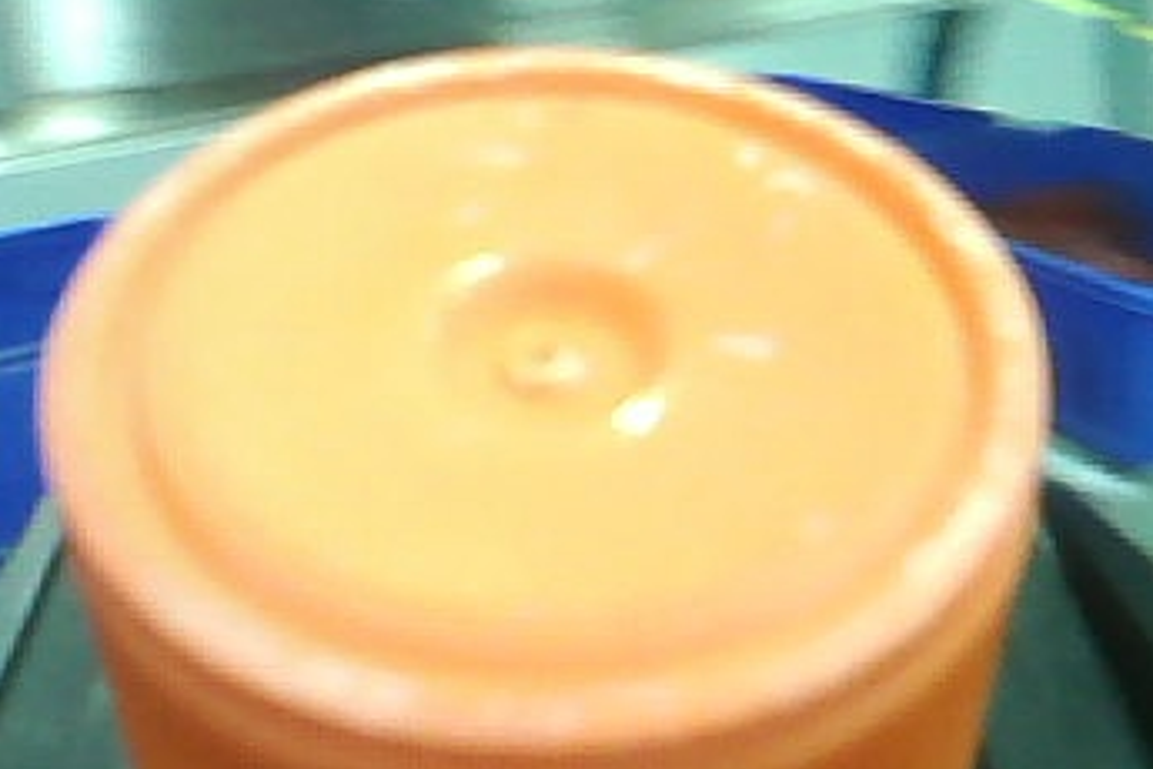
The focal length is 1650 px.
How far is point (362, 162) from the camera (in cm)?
9.0
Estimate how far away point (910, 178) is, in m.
0.095
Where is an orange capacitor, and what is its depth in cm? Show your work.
Pixel: (539, 412)
Opposite edges: (65, 529), (1034, 529)
Apparent span = 1034 − 65 = 969 px
Physical span ≈ 4.4 cm
Distance from the camera = focal length × physical span ÷ apparent span = 1650 × 4.4 ÷ 969 = 7.5 cm
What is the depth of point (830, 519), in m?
0.074
